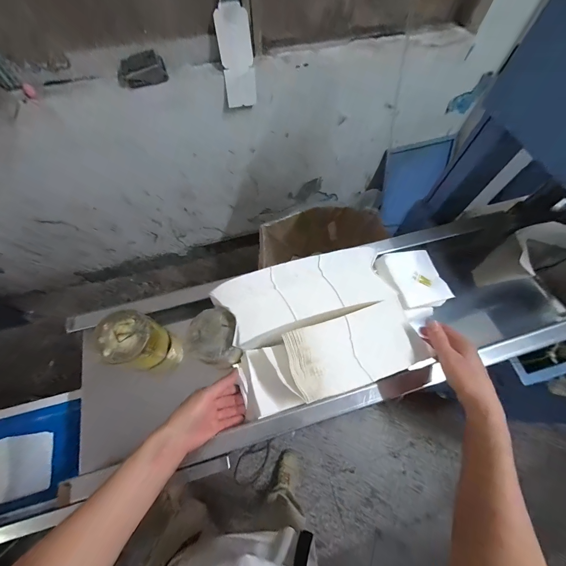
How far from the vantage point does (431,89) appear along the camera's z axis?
3.842ft

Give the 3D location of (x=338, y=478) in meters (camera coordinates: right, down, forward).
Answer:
(0.265, 0.932, 1.247)

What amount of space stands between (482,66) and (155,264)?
73.36 inches

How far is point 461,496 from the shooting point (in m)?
0.340

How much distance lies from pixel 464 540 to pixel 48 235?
1766 millimetres

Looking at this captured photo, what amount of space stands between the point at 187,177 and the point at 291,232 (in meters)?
0.654

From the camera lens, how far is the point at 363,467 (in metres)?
1.273

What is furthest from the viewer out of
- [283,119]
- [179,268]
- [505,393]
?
[179,268]

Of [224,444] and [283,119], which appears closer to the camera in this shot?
[283,119]

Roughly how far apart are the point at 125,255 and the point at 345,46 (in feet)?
4.751

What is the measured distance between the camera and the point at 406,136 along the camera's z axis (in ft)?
4.417

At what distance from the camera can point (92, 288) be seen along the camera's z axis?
62.63 inches

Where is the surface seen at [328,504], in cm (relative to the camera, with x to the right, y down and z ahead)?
(21.1, 101.7, 120.0)

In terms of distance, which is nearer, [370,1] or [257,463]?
[370,1]

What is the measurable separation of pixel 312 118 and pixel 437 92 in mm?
585

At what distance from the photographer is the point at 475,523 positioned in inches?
12.38

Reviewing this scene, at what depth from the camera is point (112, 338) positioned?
43.9cm

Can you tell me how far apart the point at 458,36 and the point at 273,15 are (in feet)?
2.416

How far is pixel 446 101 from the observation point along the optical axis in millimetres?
1210

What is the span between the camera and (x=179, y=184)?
1253 mm

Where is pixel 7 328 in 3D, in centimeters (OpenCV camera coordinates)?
(-160.3, 26.5, 152.0)

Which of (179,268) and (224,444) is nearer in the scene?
(224,444)

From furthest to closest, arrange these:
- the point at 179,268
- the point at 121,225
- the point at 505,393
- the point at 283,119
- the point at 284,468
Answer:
the point at 179,268 → the point at 121,225 → the point at 284,468 → the point at 283,119 → the point at 505,393
